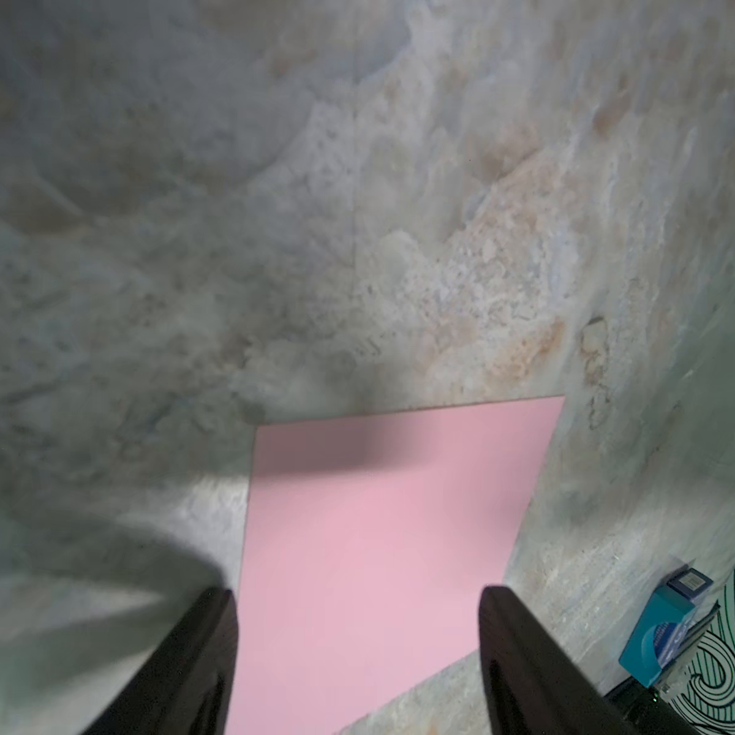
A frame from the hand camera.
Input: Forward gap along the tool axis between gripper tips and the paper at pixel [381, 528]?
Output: 2.8 centimeters
